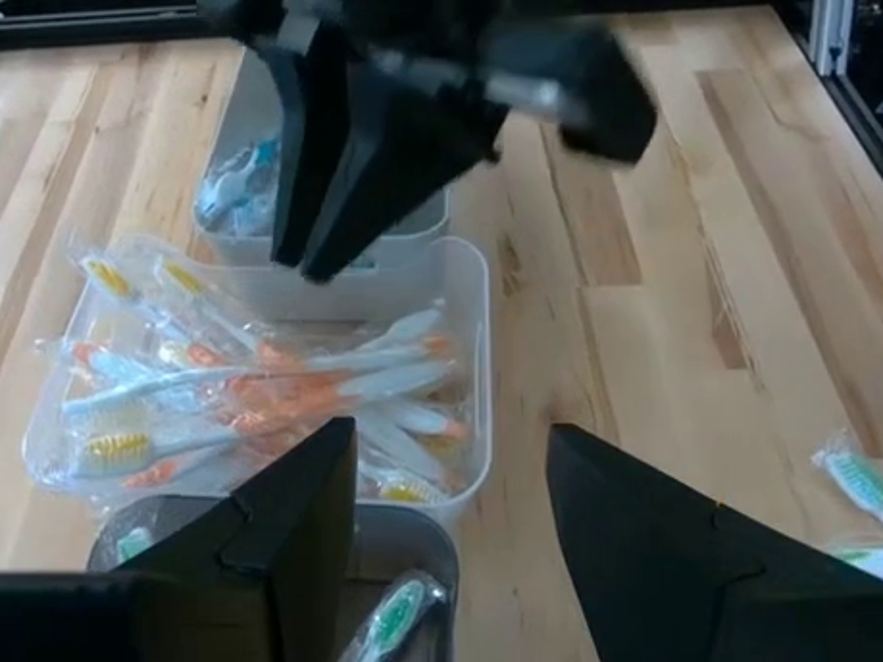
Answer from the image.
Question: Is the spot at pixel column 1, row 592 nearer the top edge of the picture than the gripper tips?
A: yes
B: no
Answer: B

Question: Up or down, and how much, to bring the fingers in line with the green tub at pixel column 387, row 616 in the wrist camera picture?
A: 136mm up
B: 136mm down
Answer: B

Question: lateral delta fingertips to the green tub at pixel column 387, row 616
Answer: 16mm left

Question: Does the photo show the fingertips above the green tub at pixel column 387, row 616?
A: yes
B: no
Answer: A

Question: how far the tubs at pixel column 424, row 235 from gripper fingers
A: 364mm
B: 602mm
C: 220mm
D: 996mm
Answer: C

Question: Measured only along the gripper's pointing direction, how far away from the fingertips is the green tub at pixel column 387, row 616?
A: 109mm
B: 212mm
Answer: A

